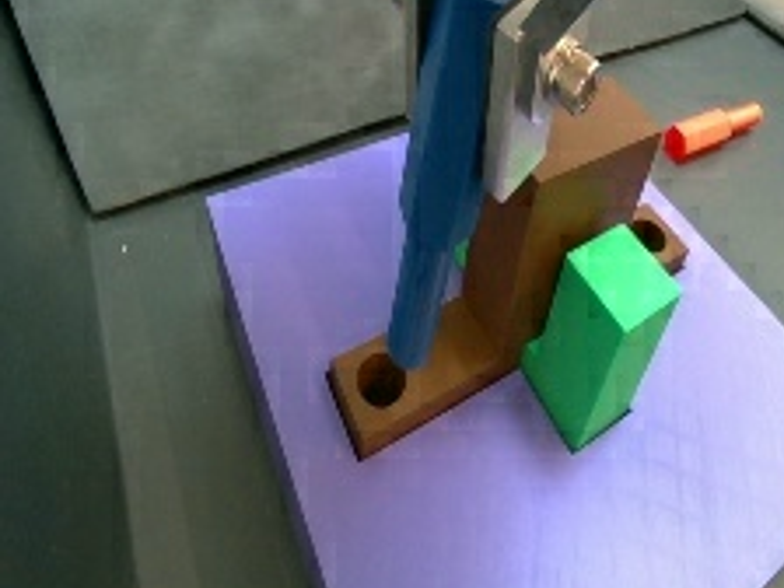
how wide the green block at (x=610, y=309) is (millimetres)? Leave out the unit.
38
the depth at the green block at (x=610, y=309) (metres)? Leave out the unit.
0.184
